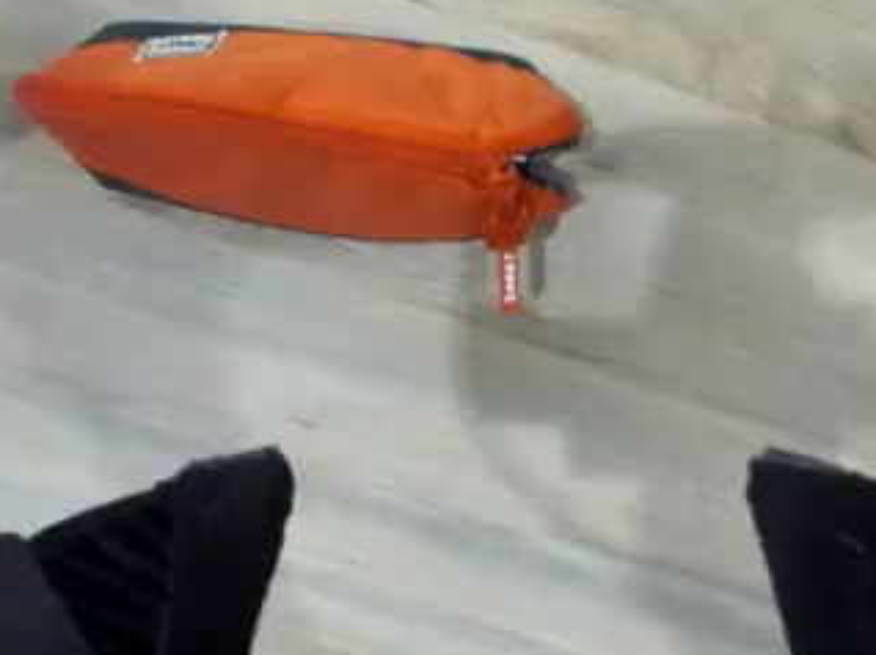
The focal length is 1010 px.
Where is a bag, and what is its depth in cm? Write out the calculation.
Position in the image: (298, 127)
Edge pixels: (75, 46), (574, 204)
Size in the image = sqrt((574 - 75)**2 + (204 - 46)**2) = 523 px
Actual size ~ 21.7 cm
Depth = focal length * actual size / size in the image = 1010 * 21.7 / 523 = 41.9 cm
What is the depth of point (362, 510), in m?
0.52
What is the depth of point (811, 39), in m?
0.46
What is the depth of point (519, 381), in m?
0.50
